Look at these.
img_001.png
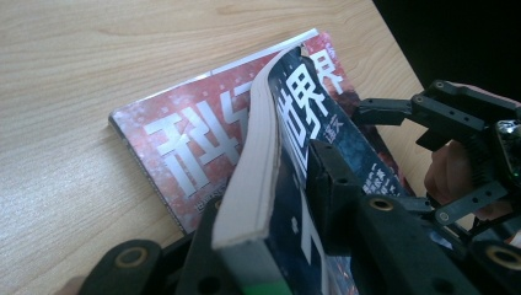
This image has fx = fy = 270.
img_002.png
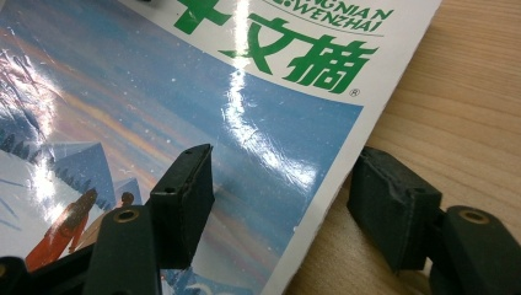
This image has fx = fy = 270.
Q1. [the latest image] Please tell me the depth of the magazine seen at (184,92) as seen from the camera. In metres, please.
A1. 0.129 m.

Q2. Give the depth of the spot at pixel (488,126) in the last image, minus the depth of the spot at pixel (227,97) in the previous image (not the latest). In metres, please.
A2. -0.057 m.

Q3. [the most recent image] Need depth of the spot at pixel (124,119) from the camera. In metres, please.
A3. 0.131 m.

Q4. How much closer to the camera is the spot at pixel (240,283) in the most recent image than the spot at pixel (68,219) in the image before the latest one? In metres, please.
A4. 0.037 m.

